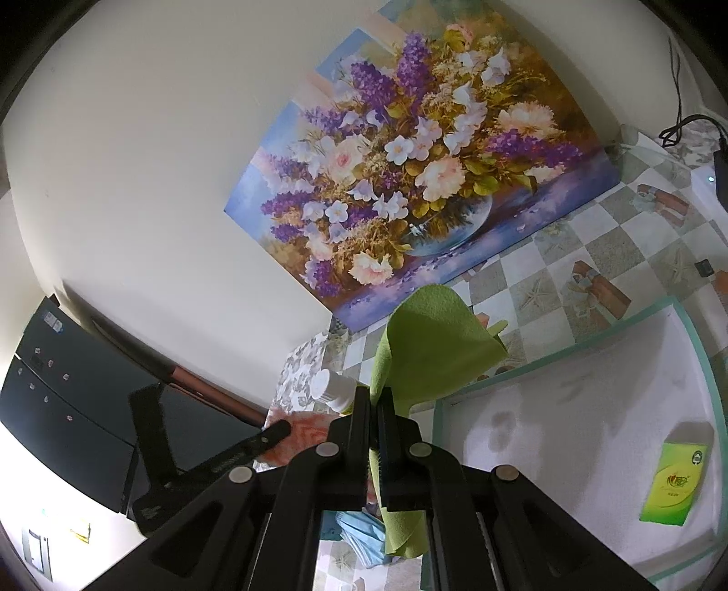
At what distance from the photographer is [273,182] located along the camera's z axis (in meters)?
0.421

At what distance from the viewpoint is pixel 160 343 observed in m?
1.141

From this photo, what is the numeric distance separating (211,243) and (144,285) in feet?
1.592

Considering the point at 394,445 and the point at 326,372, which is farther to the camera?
the point at 326,372

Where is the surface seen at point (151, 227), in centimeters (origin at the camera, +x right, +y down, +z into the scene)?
(-60.9, -26.1, 57.7)

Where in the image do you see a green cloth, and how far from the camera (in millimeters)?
(432, 345), 140 millimeters

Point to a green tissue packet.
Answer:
[674, 484]

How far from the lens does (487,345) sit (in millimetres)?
146

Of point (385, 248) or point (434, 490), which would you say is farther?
point (385, 248)

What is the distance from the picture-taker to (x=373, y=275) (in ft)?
1.620

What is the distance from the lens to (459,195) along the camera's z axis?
0.352m

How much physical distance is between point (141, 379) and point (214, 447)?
559 millimetres

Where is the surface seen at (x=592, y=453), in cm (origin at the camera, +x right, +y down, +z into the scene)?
(19.3, 11.4, 16.2)

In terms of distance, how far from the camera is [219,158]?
1.388 ft

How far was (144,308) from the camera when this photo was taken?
3.000 feet

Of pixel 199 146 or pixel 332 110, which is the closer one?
pixel 332 110

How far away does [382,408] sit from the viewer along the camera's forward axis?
0.106 meters

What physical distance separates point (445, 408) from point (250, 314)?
2.222 ft

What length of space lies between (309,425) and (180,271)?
73.1 cm
